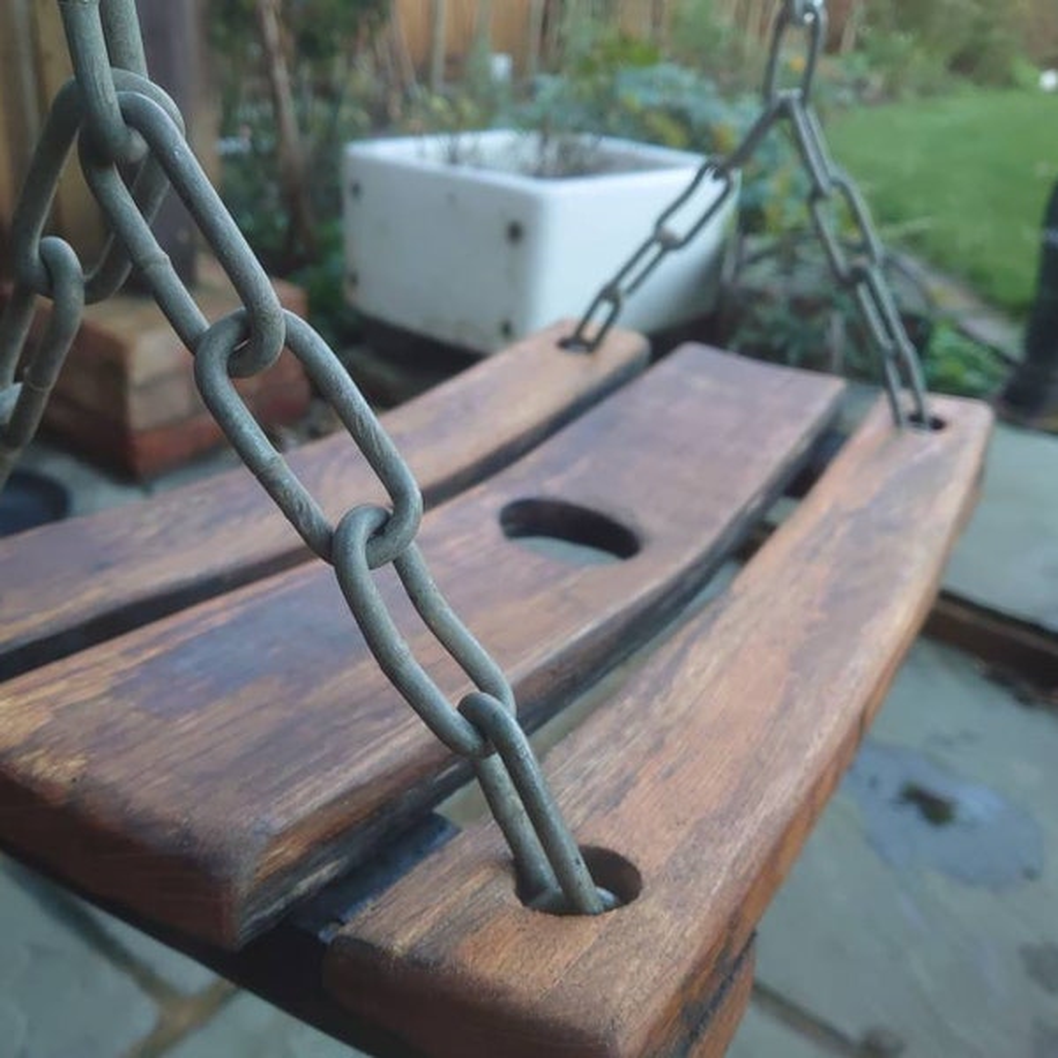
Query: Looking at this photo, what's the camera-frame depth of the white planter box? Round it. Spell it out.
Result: two hundred sixty-three centimetres
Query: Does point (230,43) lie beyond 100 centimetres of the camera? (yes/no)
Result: yes
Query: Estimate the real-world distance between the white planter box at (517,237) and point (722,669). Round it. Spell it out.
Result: one hundred twenty-six centimetres
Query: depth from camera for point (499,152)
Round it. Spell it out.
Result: two hundred ninety-six centimetres
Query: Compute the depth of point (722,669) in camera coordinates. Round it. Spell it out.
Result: one hundred fifty centimetres
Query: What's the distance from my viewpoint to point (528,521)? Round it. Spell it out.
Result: one hundred seventy-two centimetres
